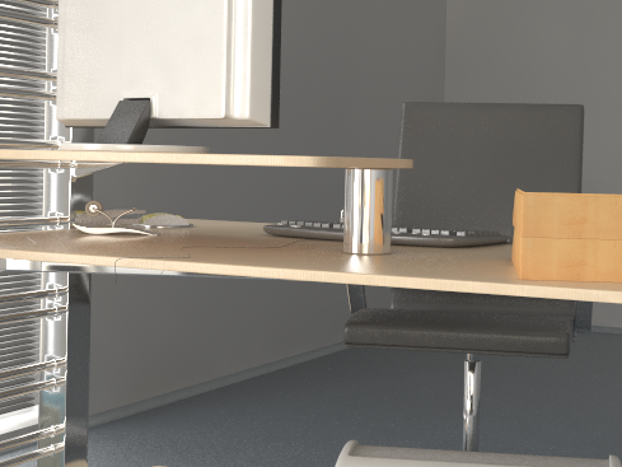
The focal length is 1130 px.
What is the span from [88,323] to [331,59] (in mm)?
2916

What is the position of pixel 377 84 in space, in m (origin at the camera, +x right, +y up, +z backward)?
(0.33, 0.74, -5.58)

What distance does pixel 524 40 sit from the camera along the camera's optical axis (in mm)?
6102

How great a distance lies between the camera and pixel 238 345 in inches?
181

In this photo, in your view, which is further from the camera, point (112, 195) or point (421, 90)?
point (421, 90)

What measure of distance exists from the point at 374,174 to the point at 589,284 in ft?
1.62

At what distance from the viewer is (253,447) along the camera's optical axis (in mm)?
3530

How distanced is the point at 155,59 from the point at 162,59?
0.02m

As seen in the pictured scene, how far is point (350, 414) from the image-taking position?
157 inches

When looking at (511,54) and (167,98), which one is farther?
(511,54)

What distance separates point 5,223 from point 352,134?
324cm

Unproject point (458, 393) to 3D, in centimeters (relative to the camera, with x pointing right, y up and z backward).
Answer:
(57, -62, -434)

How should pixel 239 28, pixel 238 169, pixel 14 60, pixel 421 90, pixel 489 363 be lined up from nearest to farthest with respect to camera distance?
pixel 239 28 < pixel 14 60 < pixel 238 169 < pixel 489 363 < pixel 421 90

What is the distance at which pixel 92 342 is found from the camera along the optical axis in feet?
12.5

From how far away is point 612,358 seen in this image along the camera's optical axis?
5.15m

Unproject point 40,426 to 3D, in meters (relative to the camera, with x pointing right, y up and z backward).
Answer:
(-0.56, -0.40, -2.45)

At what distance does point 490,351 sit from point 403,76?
364 centimetres

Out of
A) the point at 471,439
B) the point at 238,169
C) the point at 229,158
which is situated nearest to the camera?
the point at 229,158

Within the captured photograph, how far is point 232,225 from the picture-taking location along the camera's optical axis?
101 inches

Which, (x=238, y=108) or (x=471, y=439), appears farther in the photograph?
(x=471, y=439)

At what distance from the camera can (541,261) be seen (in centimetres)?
147

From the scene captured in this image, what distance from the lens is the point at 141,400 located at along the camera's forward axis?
13.3ft

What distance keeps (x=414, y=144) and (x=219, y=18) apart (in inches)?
48.5
